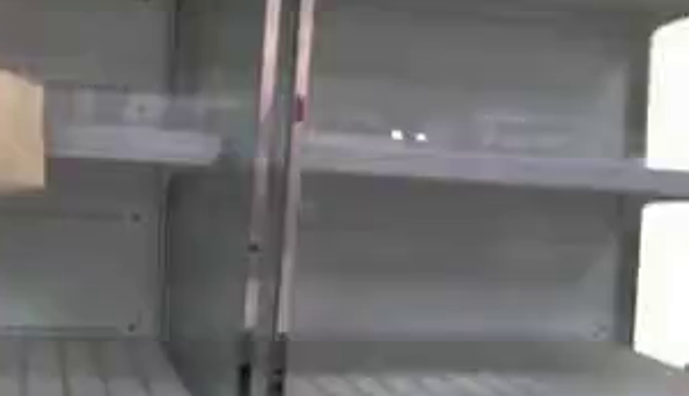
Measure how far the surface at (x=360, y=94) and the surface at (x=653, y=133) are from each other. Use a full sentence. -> The surface at (x=360, y=94) and the surface at (x=653, y=133) are 0.66 m apart.
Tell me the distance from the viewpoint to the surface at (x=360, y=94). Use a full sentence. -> Relative to the camera, the surface at (x=360, y=94) sits at a depth of 1.50 m.
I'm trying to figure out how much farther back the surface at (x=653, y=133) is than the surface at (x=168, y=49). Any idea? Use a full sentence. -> Taking the surface at (x=168, y=49) as the reference, the surface at (x=653, y=133) is farther away by 0.40 m.
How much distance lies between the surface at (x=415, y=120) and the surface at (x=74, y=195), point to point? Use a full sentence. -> The distance from the surface at (x=415, y=120) to the surface at (x=74, y=195) is 0.68 m.
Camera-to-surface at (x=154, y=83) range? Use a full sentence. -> The surface at (x=154, y=83) is at a depth of 1.35 m.
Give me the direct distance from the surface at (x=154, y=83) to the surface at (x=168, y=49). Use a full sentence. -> The distance of the surface at (x=154, y=83) from the surface at (x=168, y=49) is about 0.07 m.
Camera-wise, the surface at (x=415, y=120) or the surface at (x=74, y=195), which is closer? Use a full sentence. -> Comparing the surface at (x=415, y=120) and the surface at (x=74, y=195), the smaller distance from the camera belongs to the surface at (x=74, y=195).
